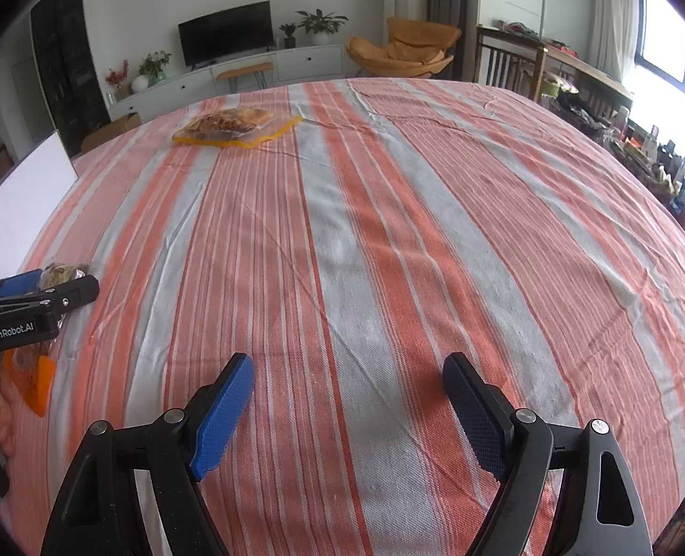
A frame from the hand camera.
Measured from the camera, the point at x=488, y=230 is 6.8 in away.
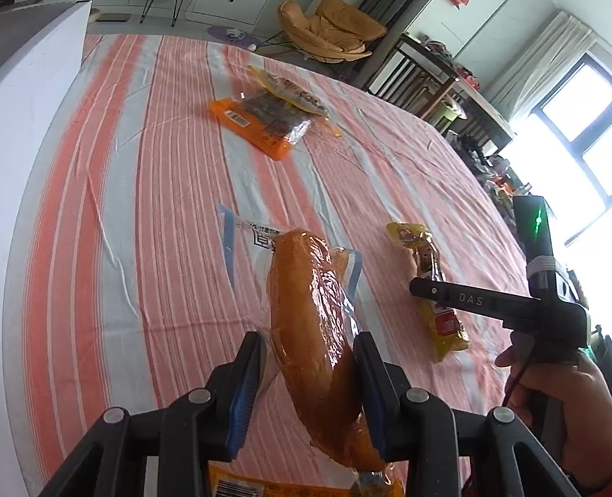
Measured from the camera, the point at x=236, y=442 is 2.5 in away.
